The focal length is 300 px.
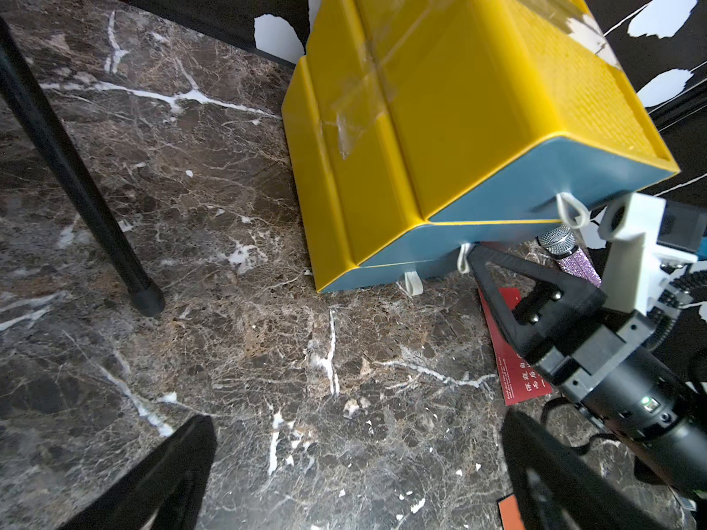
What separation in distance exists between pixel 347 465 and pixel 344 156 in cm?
23.9

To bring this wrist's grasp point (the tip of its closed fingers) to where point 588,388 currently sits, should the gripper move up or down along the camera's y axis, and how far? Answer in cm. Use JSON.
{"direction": "down", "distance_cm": 2.3}

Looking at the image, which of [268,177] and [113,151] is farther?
[268,177]

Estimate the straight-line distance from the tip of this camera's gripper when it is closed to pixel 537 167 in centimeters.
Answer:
13.4

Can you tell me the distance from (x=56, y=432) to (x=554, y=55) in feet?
1.115

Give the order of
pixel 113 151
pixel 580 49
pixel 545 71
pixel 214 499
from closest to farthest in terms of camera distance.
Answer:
1. pixel 545 71
2. pixel 580 49
3. pixel 214 499
4. pixel 113 151

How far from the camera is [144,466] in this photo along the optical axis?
0.238 feet

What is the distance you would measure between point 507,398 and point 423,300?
157mm

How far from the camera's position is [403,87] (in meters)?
0.180

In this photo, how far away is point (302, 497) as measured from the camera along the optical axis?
0.231 meters

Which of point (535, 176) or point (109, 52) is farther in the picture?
point (109, 52)

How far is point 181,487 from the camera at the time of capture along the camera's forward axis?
0.082 metres

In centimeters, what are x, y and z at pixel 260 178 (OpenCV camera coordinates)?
(-9.4, -8.2, 30.0)

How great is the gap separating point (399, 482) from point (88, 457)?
0.233m

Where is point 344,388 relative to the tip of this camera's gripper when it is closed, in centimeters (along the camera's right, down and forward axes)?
(-0.8, 5.7, 17.7)

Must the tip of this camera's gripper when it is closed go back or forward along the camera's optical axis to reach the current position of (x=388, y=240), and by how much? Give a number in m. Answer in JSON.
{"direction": "forward", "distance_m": 0.097}

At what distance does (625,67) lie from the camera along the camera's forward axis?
0.482 meters

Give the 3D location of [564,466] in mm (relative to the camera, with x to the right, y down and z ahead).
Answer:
(49, 44, 70)

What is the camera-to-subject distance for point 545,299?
20.6cm

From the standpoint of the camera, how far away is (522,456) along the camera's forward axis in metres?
0.085

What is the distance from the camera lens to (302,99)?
0.910 feet

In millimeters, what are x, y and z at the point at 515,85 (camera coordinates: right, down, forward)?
(70, -73, 127)

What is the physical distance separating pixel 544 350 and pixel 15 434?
12.58 inches

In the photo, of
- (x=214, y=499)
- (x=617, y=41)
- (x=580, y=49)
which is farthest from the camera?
(x=617, y=41)

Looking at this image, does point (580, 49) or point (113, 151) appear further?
point (113, 151)

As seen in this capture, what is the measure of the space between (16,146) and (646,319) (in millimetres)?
433

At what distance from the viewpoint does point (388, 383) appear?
0.974 ft
